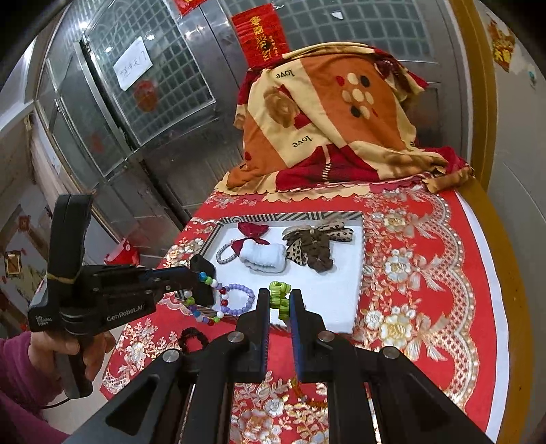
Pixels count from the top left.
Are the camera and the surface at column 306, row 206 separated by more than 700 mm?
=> No.
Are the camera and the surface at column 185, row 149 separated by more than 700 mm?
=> Yes.
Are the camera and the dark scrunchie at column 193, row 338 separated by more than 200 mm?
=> Yes.
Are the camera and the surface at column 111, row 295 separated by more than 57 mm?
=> Yes.
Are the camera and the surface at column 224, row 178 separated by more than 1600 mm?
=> No.
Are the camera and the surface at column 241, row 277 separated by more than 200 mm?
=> Yes.
